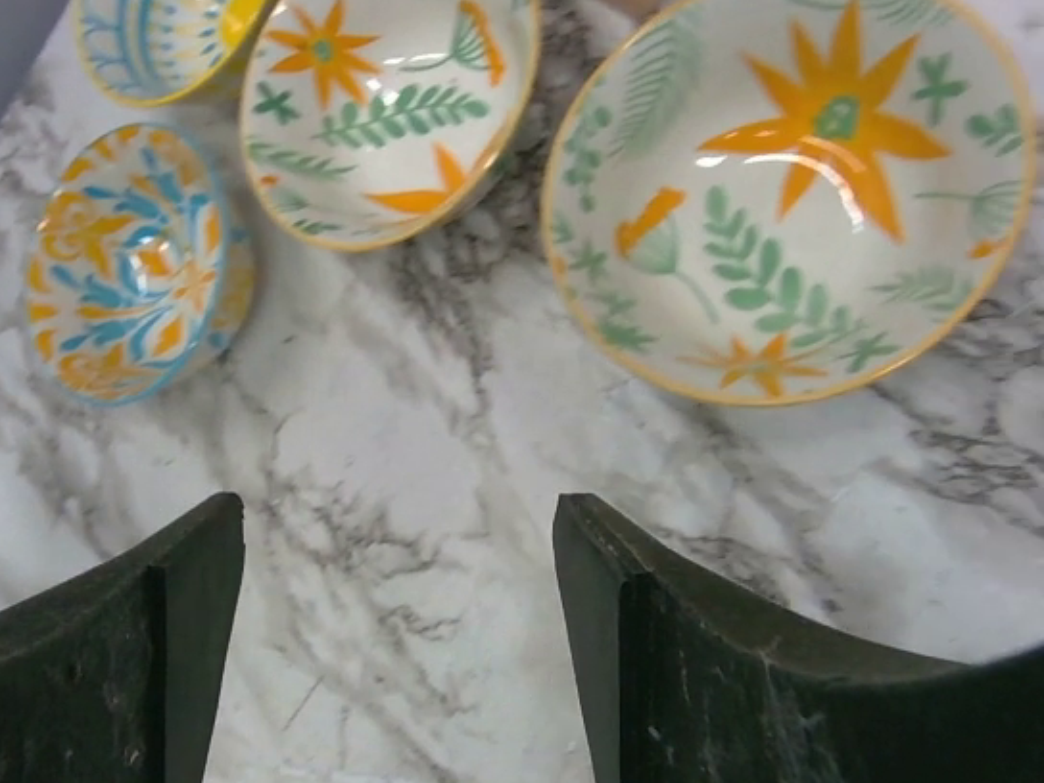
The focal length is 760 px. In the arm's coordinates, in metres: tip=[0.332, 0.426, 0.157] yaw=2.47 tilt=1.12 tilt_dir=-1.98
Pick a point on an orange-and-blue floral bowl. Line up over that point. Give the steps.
Orange-and-blue floral bowl: at (142, 261)
Going straight down, the gripper lands at: (591, 523)
Error right in the picture ≈ -0.212 m
Error up in the picture ≈ 0.132 m
Picture right, in the arm's axes = (cos(yaw), sin(yaw)) = (cos(2.47), sin(2.47)) = (-0.783, 0.622)
Picture up, in the arm's axes = (-sin(yaw), cos(yaw)) = (-0.622, -0.783)
Move = error right × picture right + error up × picture up = -0.212 × (-0.783, 0.622) + 0.132 × (-0.622, -0.783) = (0.084, -0.235) m
Goal = tip + move = (0.332, 0.426) + (0.084, -0.235) = (0.416, 0.191) m
Length of the move = √(0.084² + (-0.235)²) = 0.250 m
Lined up before moving (within 0.02 m)? 0.250 ≥ 0.02, so no
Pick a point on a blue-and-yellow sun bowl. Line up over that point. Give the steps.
Blue-and-yellow sun bowl: at (167, 18)
Going straight down, the gripper lands at: (591, 523)
Error right in the picture ≈ -0.190 m
Error up in the picture ≈ 0.250 m
Picture right, in the arm's axes = (cos(yaw), sin(yaw)) = (cos(2.47), sin(2.47)) = (-0.783, 0.622)
Picture up, in the arm's axes = (-sin(yaw), cos(yaw)) = (-0.622, -0.783)
Move = error right × picture right + error up × picture up = -0.190 × (-0.783, 0.622) + 0.250 × (-0.622, -0.783) = (-0.007, -0.314) m
Goal = tip + move = (0.332, 0.426) + (-0.007, -0.314) = (0.325, 0.112) m
Length of the move = √((-0.007)² + (-0.314)²) = 0.314 m
Lined up before moving (within 0.02 m)? 0.314 ≥ 0.02, so no
